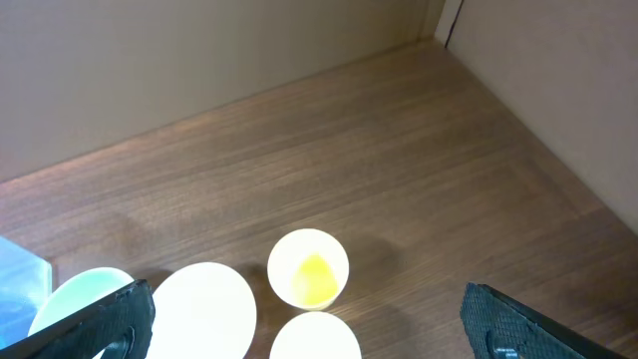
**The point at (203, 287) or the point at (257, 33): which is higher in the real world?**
point at (257, 33)

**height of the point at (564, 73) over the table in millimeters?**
90

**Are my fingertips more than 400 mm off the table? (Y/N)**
N.

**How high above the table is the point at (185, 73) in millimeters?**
83

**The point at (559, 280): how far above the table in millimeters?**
0

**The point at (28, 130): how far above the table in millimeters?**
73

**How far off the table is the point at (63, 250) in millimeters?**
0

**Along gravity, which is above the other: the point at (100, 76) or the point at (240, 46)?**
point at (100, 76)

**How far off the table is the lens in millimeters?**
389

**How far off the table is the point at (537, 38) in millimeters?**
104

